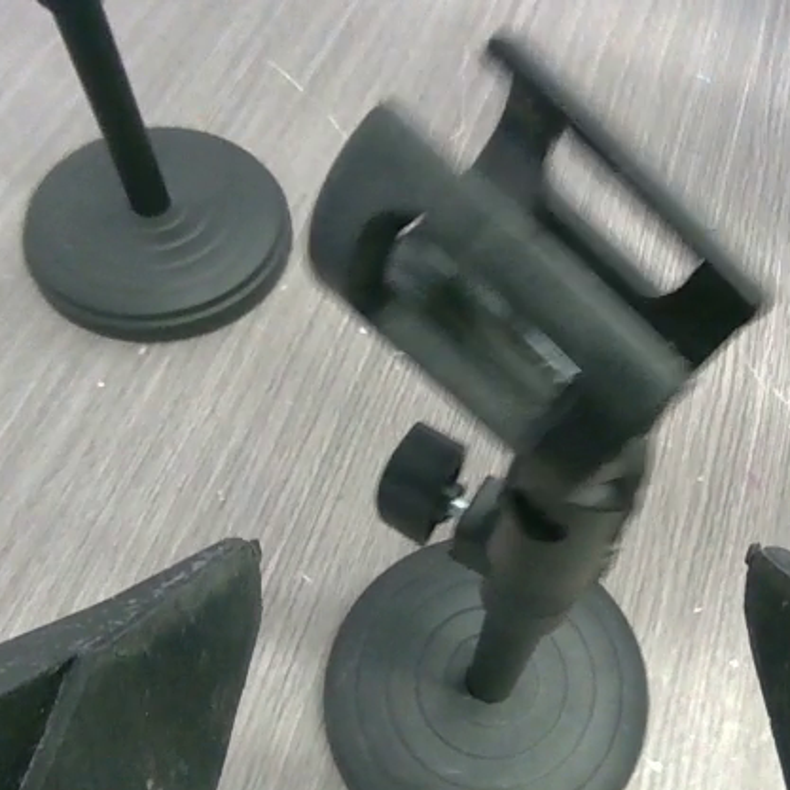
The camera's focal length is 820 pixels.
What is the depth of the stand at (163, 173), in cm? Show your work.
Physical span: about 9.4 cm
Edges: (56, 166), (276, 182)
Apparent span = sqrt((276 - 56)^2 + (182 - 166)^2) = 221 px
Distance from the camera = focal length * physical span / apparent span = 820 * 9.4 / 221 = 34.9 cm
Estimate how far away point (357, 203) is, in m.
0.10
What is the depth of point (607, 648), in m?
0.30
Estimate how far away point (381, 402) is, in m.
0.34
